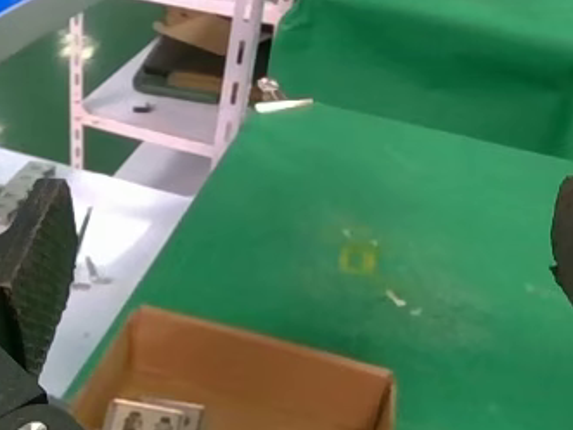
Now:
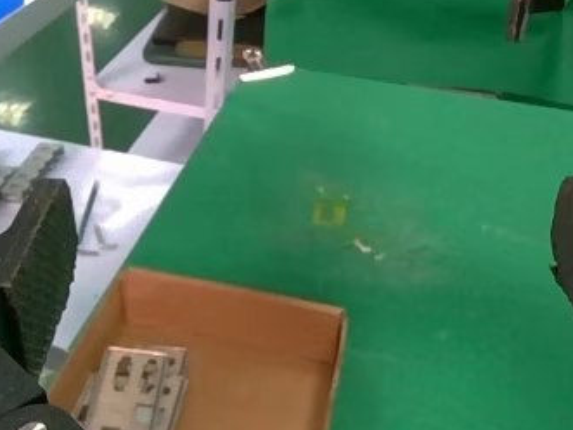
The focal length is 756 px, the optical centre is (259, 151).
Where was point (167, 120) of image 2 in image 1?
[149, 154]
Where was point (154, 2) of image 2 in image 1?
[147, 31]
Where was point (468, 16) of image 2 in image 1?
[481, 66]
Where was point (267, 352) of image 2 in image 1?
[295, 417]
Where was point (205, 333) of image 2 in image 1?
[224, 390]
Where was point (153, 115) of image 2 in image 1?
[135, 147]
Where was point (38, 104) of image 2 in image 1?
[13, 129]
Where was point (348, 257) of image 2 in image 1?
[382, 311]
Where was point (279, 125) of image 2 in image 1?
[299, 160]
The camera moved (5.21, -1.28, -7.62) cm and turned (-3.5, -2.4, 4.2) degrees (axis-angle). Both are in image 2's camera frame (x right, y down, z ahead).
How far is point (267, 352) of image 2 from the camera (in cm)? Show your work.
Same point in image 1: (295, 417)
Lens distortion: small
With the camera's turn undone = (295, 417) rotated by (3.5, 2.4, -4.2) degrees = (343, 363)
Shift in x = 343 − 267 = 76 px
Pixels from centre = 343 − 259 = 84 px
Depth = (focal length × move right − pixels from centre × move ahead) ÷ shift = (756 × 5.21 − 84 × (-7.62)) ÷ 76 = (3938.76 − (-640.08)) ÷ 76 = 4578.84 ÷ 76 = 60.2 cm
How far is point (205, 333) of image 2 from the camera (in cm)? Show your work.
Same point in image 1: (224, 390)
Lens distortion: small
With the camera's turn undone = (224, 390) rotated by (3.5, 2.4, -4.2) degrees = (272, 341)
Shift in x = 272 − 205 = 67 px
Pixels from centre = 272 − 259 = 13 px
Depth = (focal length × move right − pixels from centre × move ahead) ÷ shift = (756 × 5.21 − 13 × (-7.62)) ÷ 67 = (3938.76 − (-99.06)) ÷ 67 = 4037.82 ÷ 67 = 60.3 cm
